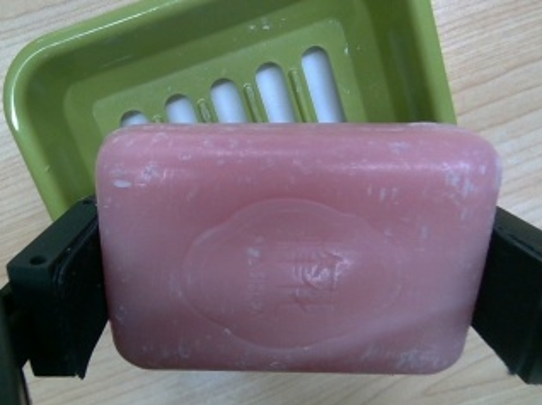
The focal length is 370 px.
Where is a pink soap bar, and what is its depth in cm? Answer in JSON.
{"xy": [294, 233], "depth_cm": 6.5}
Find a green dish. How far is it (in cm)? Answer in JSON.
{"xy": [106, 68], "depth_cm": 12.2}
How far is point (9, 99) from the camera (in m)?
0.105
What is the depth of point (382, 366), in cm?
7.4
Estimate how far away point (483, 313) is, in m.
0.075
